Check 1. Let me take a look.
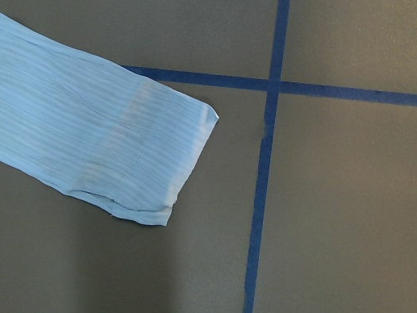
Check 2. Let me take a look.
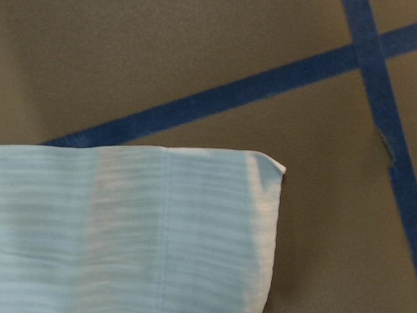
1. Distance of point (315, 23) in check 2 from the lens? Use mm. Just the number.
148
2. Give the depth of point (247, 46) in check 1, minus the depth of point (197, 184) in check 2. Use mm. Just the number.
174
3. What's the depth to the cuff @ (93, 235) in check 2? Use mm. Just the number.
148
